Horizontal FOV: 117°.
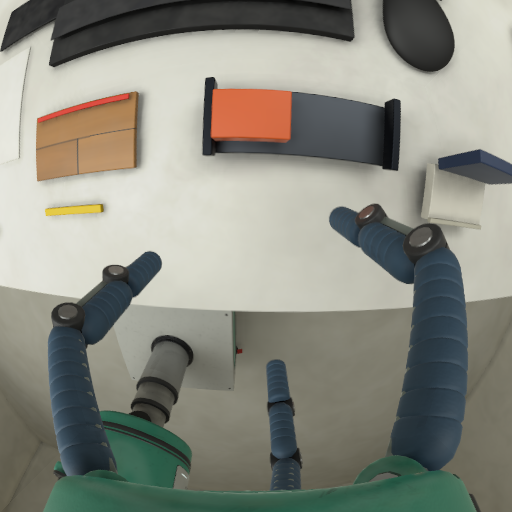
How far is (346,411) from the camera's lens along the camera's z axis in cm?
166.4

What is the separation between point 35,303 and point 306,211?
6.447 ft

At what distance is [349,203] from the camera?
1.184ft

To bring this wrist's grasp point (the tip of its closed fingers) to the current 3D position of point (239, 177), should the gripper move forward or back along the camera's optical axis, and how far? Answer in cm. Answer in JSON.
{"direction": "forward", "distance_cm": 18.1}

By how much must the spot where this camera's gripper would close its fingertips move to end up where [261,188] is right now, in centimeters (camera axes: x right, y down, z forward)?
(0.8, -12.0, 18.7)

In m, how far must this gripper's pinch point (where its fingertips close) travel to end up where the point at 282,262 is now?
0.231

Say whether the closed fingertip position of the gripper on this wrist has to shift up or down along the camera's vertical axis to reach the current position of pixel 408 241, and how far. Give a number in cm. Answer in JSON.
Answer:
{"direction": "up", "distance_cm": 2.8}

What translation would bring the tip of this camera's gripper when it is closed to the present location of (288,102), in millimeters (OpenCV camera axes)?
(37, -196, 78)

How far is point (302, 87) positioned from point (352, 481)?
14.300 ft

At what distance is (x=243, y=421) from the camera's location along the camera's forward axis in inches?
65.60

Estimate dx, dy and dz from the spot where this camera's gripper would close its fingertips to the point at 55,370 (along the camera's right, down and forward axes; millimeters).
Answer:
(-63, 13, -110)

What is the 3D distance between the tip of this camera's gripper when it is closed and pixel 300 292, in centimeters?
26.0

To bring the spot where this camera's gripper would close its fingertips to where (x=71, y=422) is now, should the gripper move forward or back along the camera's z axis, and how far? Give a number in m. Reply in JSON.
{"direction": "back", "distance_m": 0.122}

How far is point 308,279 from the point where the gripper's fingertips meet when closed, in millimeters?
254

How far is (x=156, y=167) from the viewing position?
1.109ft

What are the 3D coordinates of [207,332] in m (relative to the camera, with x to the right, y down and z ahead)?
(-0.196, 0.309, 0.966)

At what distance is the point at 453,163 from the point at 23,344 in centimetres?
280.7

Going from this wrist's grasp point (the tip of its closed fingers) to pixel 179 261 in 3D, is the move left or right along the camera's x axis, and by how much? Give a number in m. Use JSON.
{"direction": "left", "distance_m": 0.123}

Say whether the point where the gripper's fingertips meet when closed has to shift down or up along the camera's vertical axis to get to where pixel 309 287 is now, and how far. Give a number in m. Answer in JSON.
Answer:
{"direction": "down", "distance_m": 0.030}

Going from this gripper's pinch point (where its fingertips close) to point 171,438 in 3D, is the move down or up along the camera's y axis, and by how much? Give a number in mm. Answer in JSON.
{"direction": "down", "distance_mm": 469}
